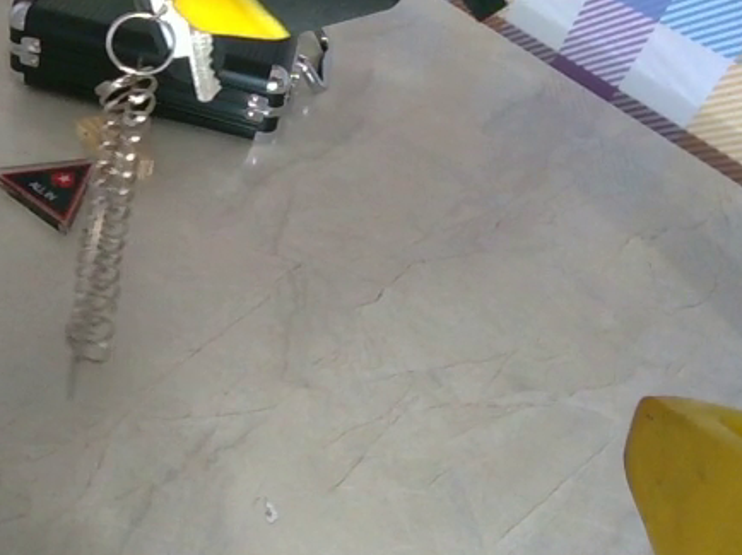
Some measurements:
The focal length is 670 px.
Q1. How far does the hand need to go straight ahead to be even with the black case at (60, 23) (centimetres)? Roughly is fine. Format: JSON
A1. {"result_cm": 41}

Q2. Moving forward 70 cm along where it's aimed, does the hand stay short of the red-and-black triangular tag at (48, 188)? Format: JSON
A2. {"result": false}

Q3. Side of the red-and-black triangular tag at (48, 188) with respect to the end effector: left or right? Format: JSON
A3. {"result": "left"}

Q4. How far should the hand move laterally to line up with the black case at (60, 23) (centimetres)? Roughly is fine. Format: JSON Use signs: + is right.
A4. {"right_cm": -16}

